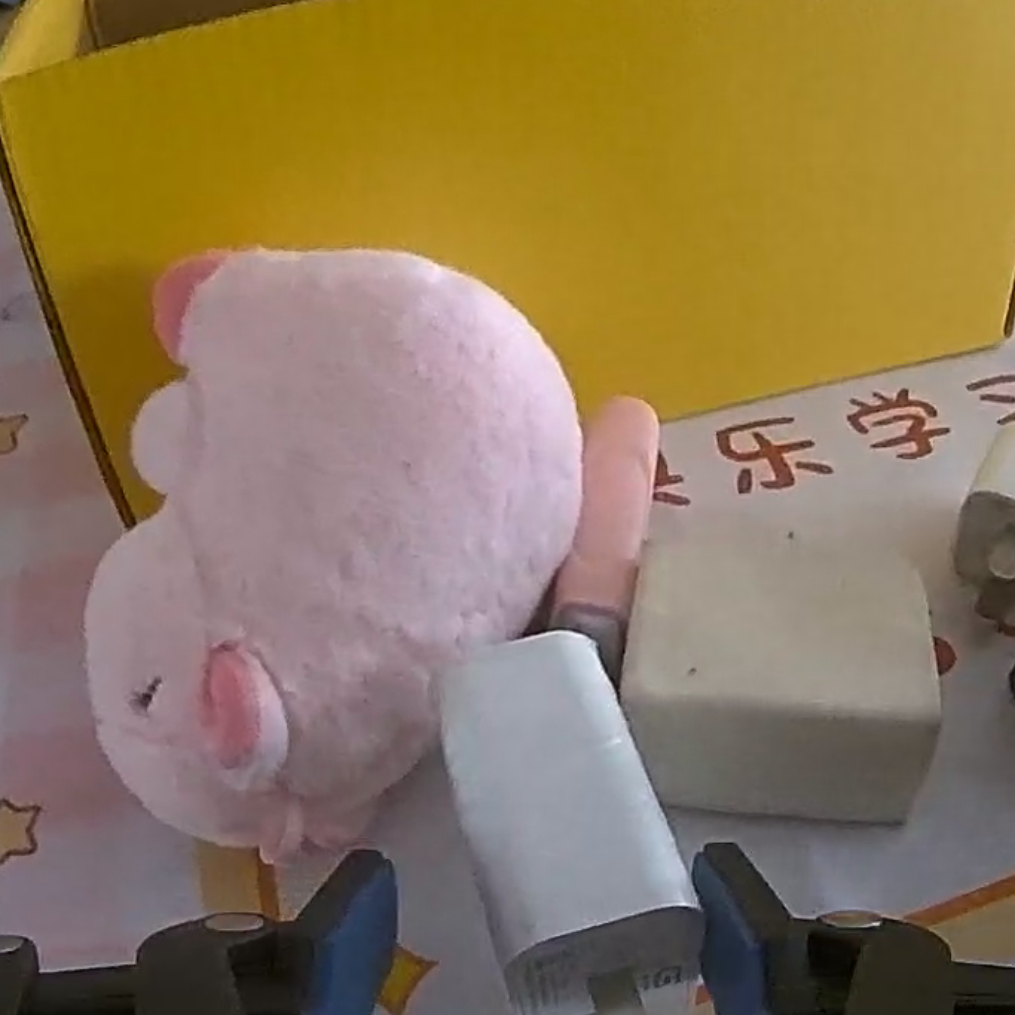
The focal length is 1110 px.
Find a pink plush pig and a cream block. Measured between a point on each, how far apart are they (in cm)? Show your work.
Pink plush pig: pixel (339, 531), depth ≈ 16.6 cm
Cream block: pixel (777, 672), depth ≈ 17.9 cm
Gap in the image plane ≈ 7.3 cm
Depth gap = 17.9 - 16.6 = 1.3 cm
Straight-line distance = √(gap in the image plane² + depth gap²) = √(7.3² + 1.3²) = 7.4 cm
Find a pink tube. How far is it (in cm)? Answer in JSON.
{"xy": [608, 514], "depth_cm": 21.4}
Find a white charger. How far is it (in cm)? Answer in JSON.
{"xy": [563, 844], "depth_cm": 14.3}
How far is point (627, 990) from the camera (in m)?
0.14
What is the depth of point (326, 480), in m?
0.17
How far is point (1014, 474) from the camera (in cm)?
21.3
